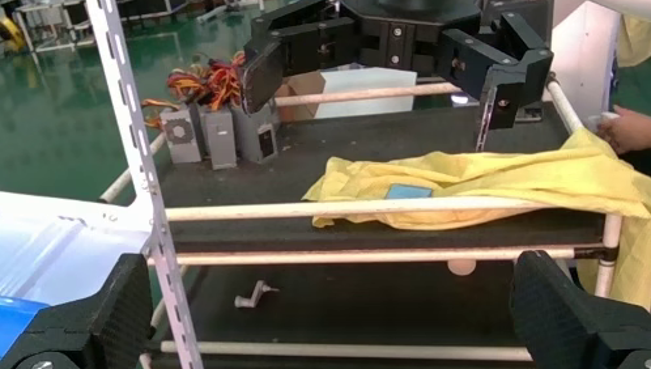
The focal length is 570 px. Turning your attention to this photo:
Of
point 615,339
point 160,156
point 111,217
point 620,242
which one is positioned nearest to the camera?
point 615,339

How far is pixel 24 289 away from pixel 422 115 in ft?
4.391

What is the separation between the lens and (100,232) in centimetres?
64.8

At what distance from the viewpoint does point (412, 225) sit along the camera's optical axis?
1.171 meters

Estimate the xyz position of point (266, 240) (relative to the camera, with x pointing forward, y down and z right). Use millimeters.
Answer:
(1207, 120, -128)

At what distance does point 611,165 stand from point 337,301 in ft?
2.520

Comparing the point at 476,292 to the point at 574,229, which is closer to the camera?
the point at 574,229

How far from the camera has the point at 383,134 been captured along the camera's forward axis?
1.618 metres

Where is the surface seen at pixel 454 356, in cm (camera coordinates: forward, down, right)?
(135.9, 41.7, 31.0)

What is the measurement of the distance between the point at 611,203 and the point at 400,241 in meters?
0.388

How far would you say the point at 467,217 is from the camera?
1.144m

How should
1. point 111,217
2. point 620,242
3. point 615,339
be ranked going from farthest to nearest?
point 620,242
point 111,217
point 615,339

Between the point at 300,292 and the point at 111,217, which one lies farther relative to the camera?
the point at 300,292

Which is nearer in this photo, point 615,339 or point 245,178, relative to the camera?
point 615,339

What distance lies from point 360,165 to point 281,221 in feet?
0.782

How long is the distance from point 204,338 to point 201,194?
39.0cm

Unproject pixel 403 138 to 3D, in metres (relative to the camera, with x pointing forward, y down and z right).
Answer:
(1.580, -0.122, 0.209)

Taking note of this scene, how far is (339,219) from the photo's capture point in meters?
1.227

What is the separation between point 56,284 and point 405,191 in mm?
793

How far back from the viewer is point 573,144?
50.13 inches

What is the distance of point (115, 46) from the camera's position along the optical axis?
1.819 feet

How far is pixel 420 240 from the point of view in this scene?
3.808 feet

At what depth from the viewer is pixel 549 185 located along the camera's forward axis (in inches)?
44.56
